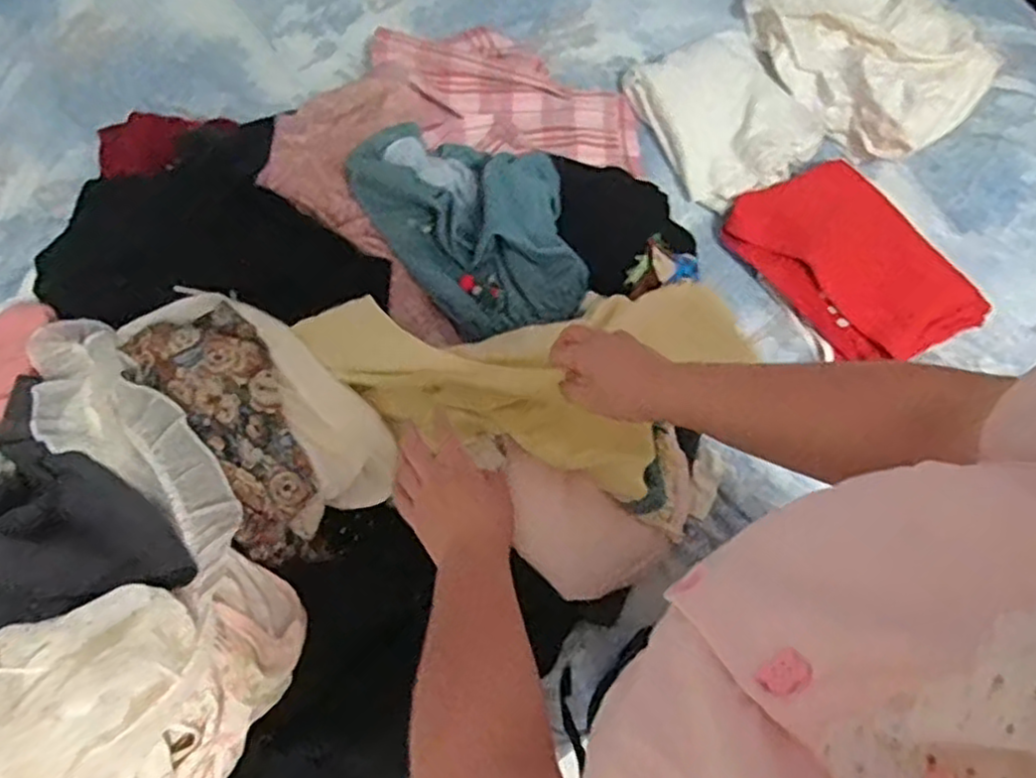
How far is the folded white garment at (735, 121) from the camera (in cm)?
96.6
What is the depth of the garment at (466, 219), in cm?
77.3
